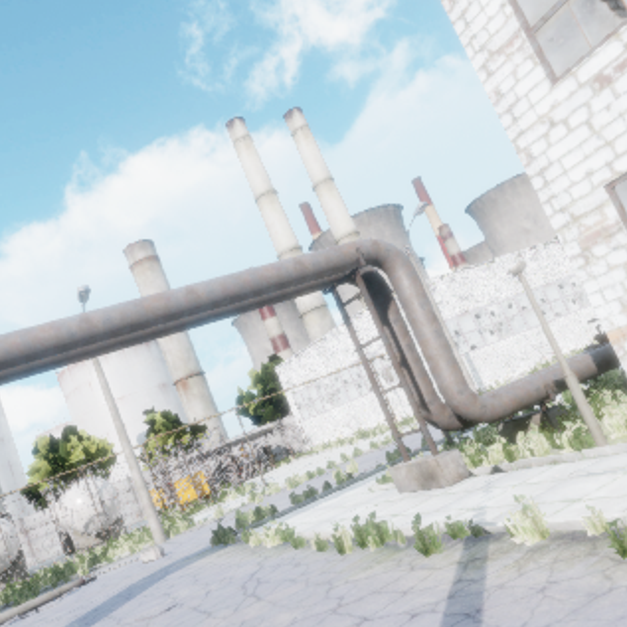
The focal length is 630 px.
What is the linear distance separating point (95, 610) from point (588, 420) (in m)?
10.9

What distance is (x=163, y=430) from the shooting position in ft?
181

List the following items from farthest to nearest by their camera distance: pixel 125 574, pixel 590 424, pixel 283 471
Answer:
1. pixel 283 471
2. pixel 125 574
3. pixel 590 424

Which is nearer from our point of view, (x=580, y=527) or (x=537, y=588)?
(x=537, y=588)

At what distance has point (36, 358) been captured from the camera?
10.1 metres

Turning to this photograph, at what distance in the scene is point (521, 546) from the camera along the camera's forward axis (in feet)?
23.7

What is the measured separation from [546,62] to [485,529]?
7750mm

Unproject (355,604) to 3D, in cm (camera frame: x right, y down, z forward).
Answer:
(43, 338, 720)

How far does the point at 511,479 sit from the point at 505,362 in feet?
106

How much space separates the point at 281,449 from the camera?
57005 mm

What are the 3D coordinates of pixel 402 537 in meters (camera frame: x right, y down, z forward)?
(1.23, 3.32, 9.33)

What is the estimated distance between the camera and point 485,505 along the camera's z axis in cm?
991

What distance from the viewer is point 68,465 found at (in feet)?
167

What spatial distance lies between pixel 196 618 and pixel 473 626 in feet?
17.5

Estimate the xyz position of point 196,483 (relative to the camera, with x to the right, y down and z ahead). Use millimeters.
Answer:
(-6434, 9270, 32879)

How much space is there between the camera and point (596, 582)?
5532mm

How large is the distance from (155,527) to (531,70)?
20034 millimetres

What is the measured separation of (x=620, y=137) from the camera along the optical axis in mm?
10746

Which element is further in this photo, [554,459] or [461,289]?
[461,289]

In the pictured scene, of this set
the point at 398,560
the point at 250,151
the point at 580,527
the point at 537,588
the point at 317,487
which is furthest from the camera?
the point at 250,151

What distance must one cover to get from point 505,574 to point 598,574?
102 cm

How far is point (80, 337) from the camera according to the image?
1042 centimetres

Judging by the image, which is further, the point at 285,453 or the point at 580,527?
the point at 285,453
